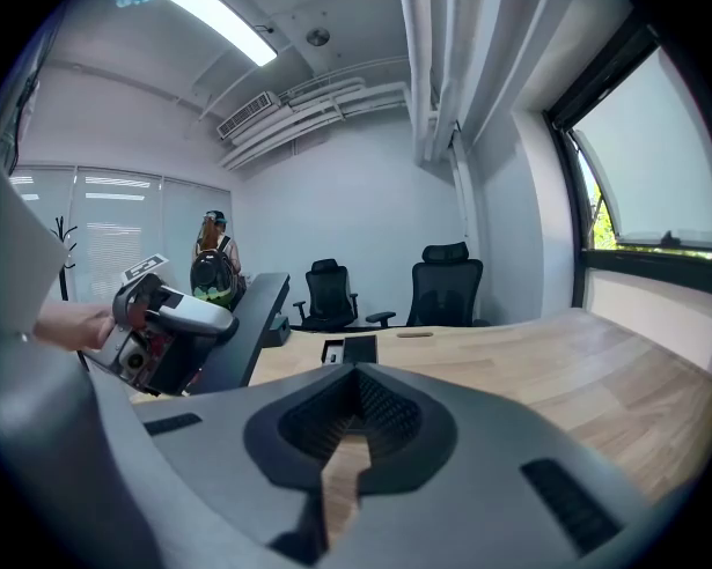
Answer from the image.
### Determine whether pixel [386, 260] is located at a distance greater than 240cm from the camera. Yes or no?
no

### how far away is pixel [206, 367] from the camera in this shot
12cm

### Compared with the person @ [215, 263], is pixel [227, 137] farther from the camera? Yes or no?
yes

### Which of pixel [252, 355] and pixel [476, 183] is at the greater distance from the camera?
pixel [476, 183]

### Give me the range from the camera to pixel [428, 238].
173cm

### Can you tell how far pixel [369, 171] is from the camera?
177cm

### how far away is pixel [386, 260] from the person @ [215, 263]
156cm

### distance pixel [252, 355] and pixel [476, 183]
196cm

